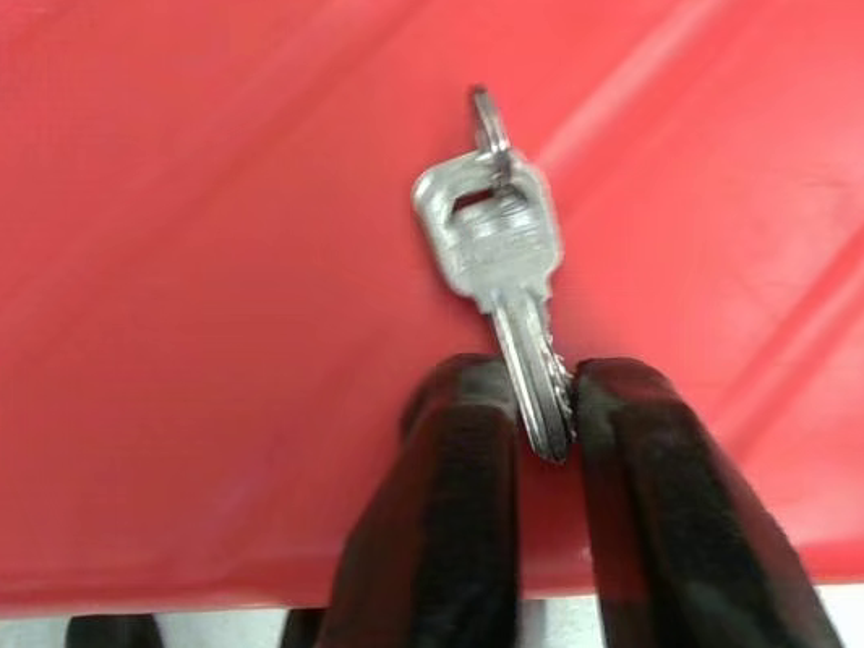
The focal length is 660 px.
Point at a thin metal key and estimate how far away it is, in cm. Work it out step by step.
Pixel: (483, 203)
Edge pixels: (465, 295), (561, 257)
Size in the image = sqrt((561 - 465)^2 + (295 - 257)^2) = 103 px
Real size: about 1.6 cm
Distance from the camera = focal length * real size / size in the image = 660 * 1.6 / 103 = 10.3 cm
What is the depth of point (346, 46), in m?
0.111
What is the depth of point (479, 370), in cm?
9.5
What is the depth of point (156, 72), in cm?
10.8
